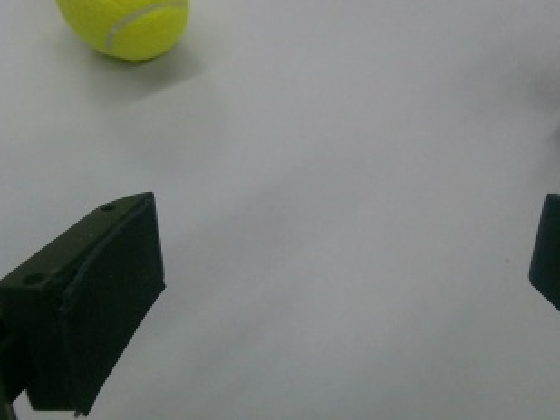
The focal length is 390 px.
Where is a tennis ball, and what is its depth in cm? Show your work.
Pixel: (127, 19)
Edges: (67, 23), (185, 23)
Size in pixels = 185 - 67 = 118 px
Physical size ≈ 5.6 cm
Depth = focal length * physical size / size in pixels = 390 * 5.6 / 118 = 18.5 cm
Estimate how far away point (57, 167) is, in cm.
19.0
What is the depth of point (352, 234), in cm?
21.2
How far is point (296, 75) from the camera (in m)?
0.25
